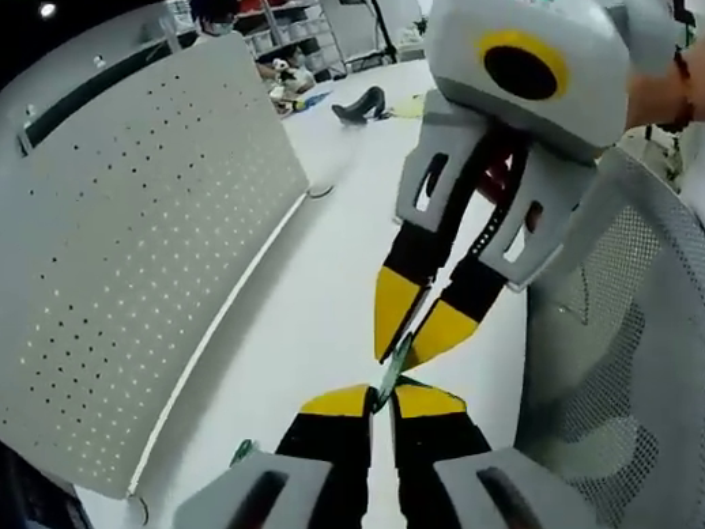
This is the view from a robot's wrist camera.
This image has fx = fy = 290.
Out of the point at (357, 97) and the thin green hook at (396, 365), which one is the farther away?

The point at (357, 97) is deeper.

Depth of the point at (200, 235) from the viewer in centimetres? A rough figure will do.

It's roughly 38 centimeters from the lens.

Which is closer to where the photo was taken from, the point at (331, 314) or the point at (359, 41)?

The nearer one is the point at (331, 314).

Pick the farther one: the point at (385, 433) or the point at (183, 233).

The point at (183, 233) is farther.

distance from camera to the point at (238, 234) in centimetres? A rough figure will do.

44 centimeters, roughly.

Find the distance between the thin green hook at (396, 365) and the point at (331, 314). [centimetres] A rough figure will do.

Best guess: 24 centimeters.

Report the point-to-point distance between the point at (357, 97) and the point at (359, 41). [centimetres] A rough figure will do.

Straight line: 401 centimeters.

